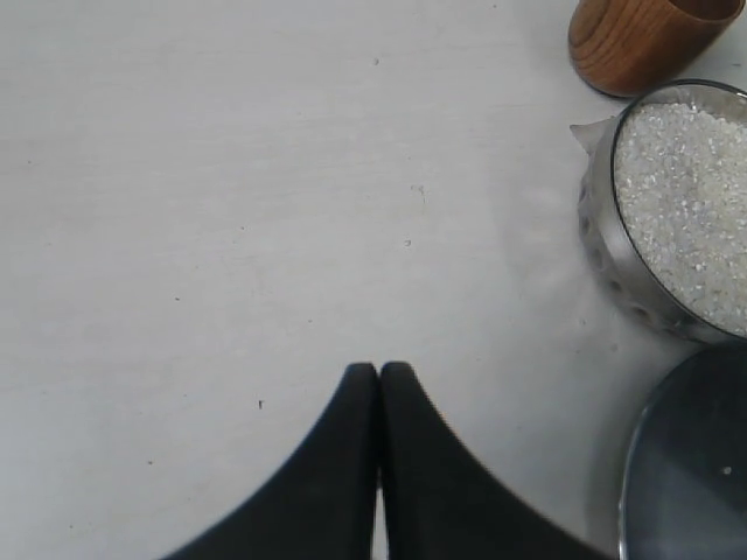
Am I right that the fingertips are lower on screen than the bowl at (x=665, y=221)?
yes
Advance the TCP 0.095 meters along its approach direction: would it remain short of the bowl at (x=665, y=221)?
yes
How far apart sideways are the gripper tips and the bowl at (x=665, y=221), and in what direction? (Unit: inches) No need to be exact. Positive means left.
-6
